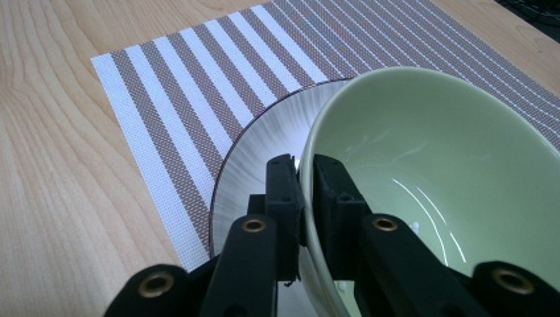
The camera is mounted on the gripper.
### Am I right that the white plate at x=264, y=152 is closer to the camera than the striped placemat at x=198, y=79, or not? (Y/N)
Y

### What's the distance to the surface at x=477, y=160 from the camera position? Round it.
roughly 12 cm

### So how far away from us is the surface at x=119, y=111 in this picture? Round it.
roughly 20 cm

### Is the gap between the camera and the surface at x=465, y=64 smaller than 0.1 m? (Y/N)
N

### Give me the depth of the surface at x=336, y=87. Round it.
roughly 19 cm

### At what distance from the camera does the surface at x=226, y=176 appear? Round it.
roughly 15 cm

